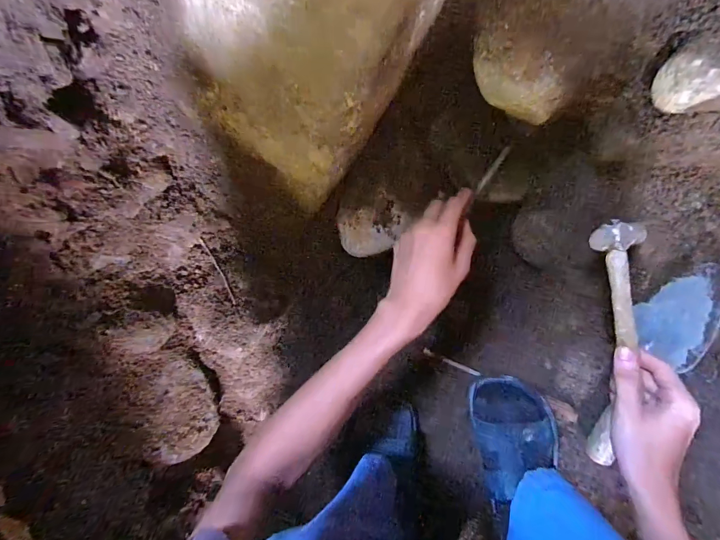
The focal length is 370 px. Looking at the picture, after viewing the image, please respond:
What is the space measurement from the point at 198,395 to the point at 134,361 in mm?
92

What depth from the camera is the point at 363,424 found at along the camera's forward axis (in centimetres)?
54.8

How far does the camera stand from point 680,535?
0.324 m

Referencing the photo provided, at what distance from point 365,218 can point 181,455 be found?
403mm

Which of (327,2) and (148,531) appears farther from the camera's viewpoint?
(148,531)

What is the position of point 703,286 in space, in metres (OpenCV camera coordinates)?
(0.385, 0.019, 0.416)

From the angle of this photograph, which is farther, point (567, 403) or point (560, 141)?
point (567, 403)

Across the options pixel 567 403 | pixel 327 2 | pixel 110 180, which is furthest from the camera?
pixel 567 403

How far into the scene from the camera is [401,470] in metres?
0.540

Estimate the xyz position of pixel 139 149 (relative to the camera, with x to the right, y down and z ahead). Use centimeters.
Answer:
(-26.0, -14.2, 43.9)

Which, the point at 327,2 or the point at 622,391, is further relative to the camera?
the point at 622,391

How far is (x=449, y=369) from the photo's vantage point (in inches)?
22.33

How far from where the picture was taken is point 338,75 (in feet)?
1.050

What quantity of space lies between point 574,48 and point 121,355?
1.882 feet

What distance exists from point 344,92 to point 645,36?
26.3 cm

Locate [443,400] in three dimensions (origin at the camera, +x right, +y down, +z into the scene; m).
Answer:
(0.127, 0.198, 0.562)

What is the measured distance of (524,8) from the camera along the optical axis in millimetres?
327

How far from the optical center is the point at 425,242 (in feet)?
1.241

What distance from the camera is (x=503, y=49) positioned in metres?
0.349

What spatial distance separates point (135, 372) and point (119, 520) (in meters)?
0.182

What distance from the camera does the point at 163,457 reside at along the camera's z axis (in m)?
0.484

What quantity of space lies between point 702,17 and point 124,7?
519mm

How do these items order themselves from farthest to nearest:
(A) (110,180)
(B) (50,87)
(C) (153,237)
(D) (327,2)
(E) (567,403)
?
1. (E) (567,403)
2. (C) (153,237)
3. (A) (110,180)
4. (B) (50,87)
5. (D) (327,2)
